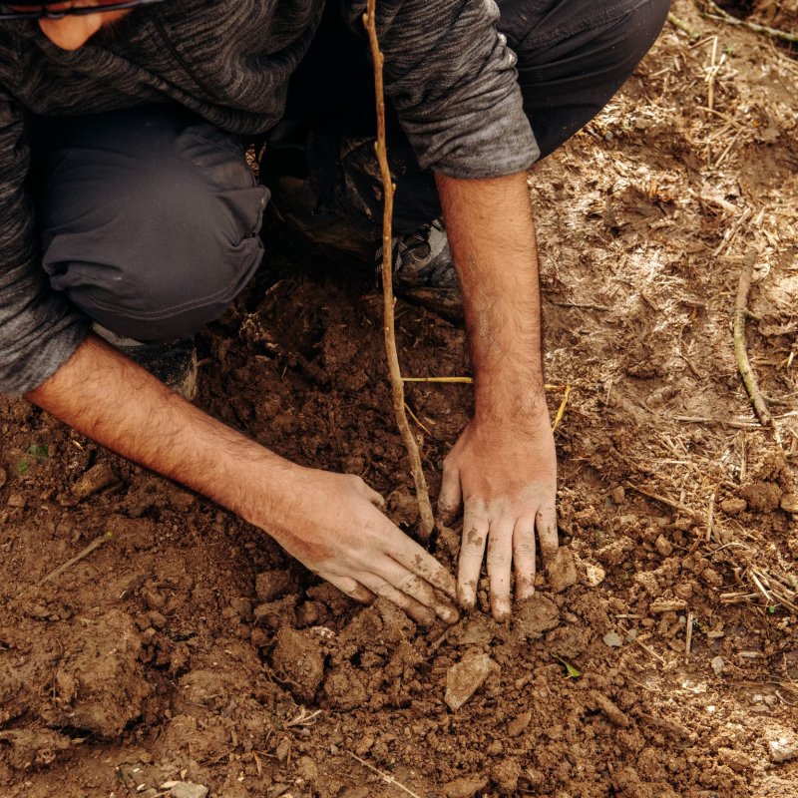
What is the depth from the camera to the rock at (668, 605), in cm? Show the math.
Edges: (649, 607), (687, 602)
True span across the view ≈ 9.5 cm
Apparent span = √((687 - 649)² + (607 - 602)²) = 38 px
Focal length ≈ 860 px
Depth = focal length × true span / apparent span = 860 × 9.5 / 38 = 215.0 cm
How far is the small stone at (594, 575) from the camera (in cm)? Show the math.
Edges: (595, 564), (595, 586)
True span across the view ≈ 5.5 cm
Apparent span = 586 - 564 = 22 px
Depth = focal length × true span / apparent span = 860 × 5.5 / 22 = 215.0 cm
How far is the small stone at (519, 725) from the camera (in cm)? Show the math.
Edges: (531, 712), (508, 735)
True span across the view ≈ 7.2 cm
Apparent span = √((531 - 508)² + (735 - 712)²) = 33 px
Depth = focal length × true span / apparent span = 860 × 7.2 / 33 = 187.6 cm
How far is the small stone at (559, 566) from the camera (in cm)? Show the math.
Edges: (560, 546), (560, 592)
True span across the view ≈ 11.4 cm
Apparent span = 592 - 546 = 46 px
Depth = focal length × true span / apparent span = 860 × 11.4 / 46 = 213.1 cm
